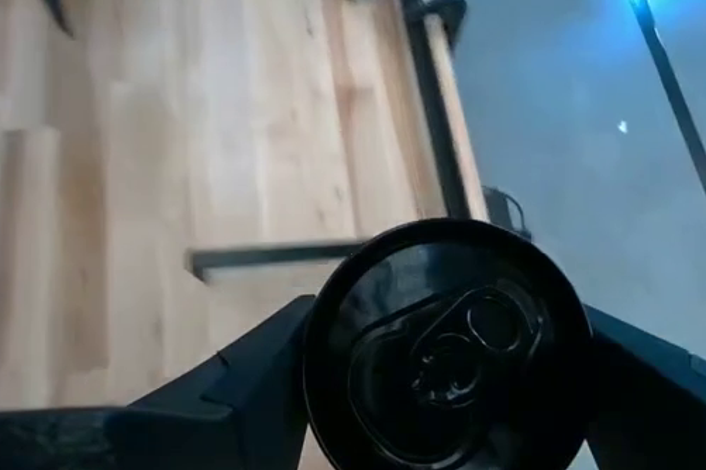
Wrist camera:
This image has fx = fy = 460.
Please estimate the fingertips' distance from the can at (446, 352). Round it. approximately 1 inch
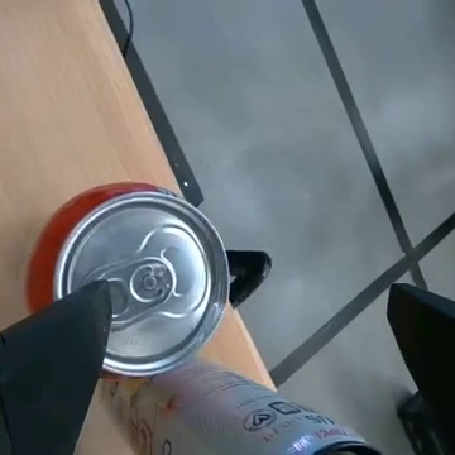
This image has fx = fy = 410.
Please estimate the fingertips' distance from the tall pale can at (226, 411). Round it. approximately 2 inches
